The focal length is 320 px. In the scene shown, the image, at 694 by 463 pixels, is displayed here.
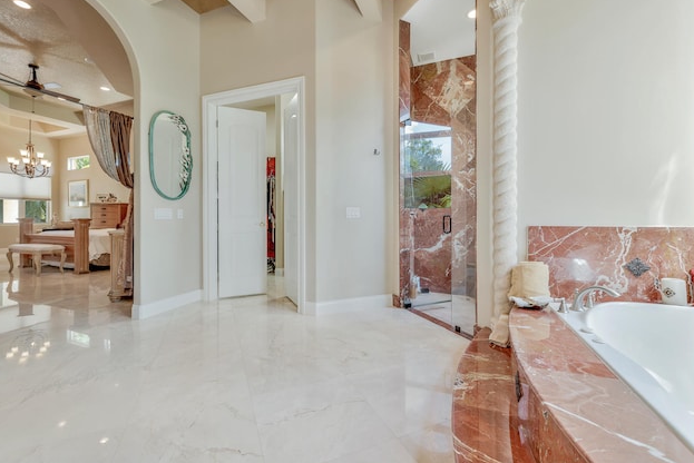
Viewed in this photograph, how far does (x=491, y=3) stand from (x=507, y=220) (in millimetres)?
1487

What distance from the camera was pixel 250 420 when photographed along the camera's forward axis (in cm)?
154

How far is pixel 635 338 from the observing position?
1.76 metres

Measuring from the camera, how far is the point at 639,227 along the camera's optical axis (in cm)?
205

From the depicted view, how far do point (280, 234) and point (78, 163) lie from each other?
8.37 m

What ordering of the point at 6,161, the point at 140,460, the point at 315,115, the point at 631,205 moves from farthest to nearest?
the point at 6,161 > the point at 315,115 > the point at 631,205 > the point at 140,460

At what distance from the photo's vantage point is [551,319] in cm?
172

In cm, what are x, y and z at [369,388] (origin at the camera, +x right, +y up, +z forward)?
(13, -89, 182)

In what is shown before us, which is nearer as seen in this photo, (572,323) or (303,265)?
(572,323)

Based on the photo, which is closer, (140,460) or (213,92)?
(140,460)

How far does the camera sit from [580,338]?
1.45 m

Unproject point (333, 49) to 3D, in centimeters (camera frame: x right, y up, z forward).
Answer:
(-14, 186, 326)

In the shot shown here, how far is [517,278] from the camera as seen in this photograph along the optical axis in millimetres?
2076

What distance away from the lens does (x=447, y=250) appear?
13.5 feet

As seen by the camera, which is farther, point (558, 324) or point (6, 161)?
point (6, 161)

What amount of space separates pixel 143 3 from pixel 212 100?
3.31 feet

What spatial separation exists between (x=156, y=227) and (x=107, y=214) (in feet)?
17.1

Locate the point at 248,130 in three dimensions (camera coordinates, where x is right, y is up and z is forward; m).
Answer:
(-1.20, 1.24, 3.93)

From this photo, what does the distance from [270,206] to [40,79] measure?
468 cm

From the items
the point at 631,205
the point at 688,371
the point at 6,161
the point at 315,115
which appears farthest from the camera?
the point at 6,161

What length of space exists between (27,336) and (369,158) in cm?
340

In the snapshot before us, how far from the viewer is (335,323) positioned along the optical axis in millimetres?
3007

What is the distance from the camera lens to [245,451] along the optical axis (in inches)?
52.4
